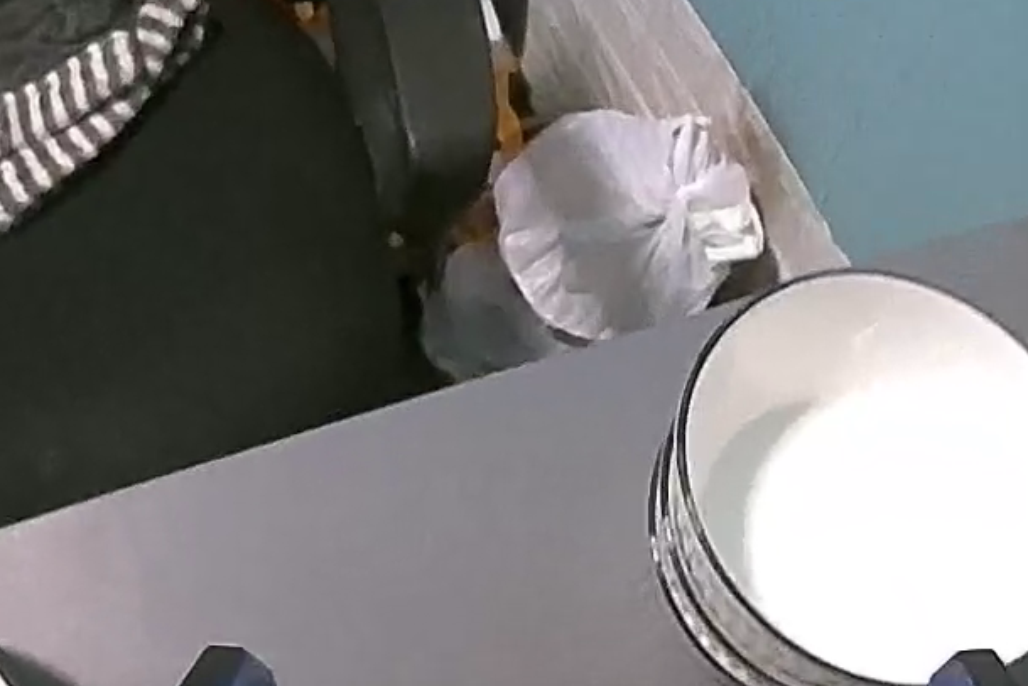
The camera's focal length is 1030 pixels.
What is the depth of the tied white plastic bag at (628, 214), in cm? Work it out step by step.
Physical span ≈ 20.2 cm
Edge pixels: (502, 254), (746, 178)
Span in the image = sqrt((746 - 502)^2 + (254 - 178)^2) = 256 px
Depth = focal length * physical span / span in the image = 1030 * 20.2 / 256 = 81.3 cm
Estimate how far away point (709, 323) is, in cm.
37.3
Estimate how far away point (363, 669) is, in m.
0.30
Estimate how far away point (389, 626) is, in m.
0.31
